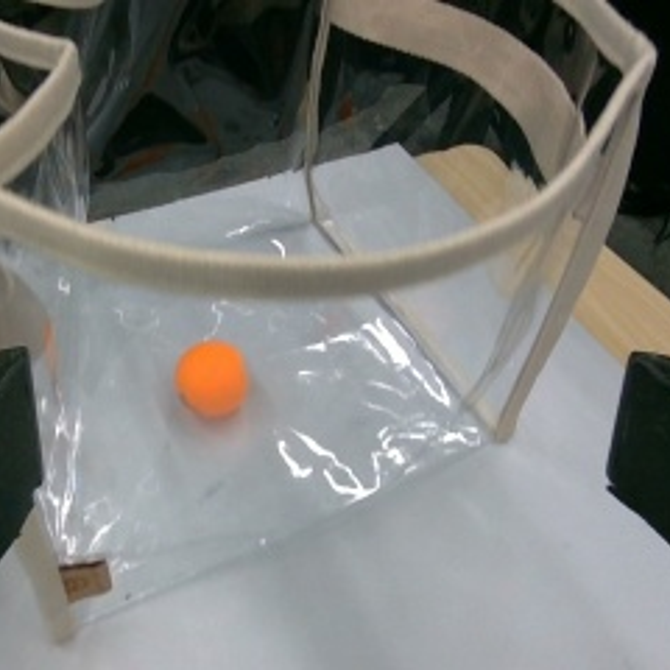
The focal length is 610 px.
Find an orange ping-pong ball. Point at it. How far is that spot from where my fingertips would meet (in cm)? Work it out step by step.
Where the fingertips would meet: pixel (320, 369), depth ≈ 11.2 cm
Orange ping-pong ball: pixel (210, 369), depth ≈ 32.1 cm
Ahead = object depth − fingertip depth = 32.1 − 11.2 = 20.9 cm
Right of the fingertips ≈ -4.1 cm
Down from the fingertips ≈ 1.2 cm
Straight-line distance = √(ahead² + right² + down²) = √(20.9² + (-4.1)² + 1.2²) = 21.3 cm
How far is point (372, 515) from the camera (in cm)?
30.4
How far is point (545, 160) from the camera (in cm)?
24.8
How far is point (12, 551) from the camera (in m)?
0.29
